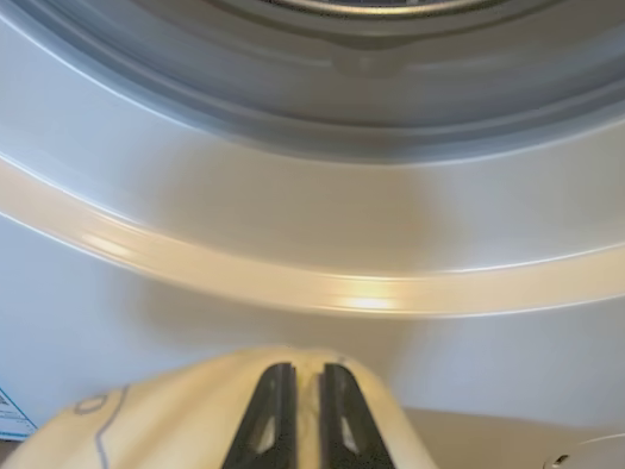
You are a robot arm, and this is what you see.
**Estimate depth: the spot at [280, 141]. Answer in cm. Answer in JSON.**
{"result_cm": 22.5}

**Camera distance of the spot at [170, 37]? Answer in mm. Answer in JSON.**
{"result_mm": 201}

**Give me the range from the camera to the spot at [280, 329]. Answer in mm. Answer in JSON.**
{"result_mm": 282}

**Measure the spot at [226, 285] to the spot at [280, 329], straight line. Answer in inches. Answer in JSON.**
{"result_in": 1.4}

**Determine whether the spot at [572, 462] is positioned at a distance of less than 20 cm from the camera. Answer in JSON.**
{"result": false}

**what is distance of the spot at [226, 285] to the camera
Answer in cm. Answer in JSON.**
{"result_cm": 26.8}

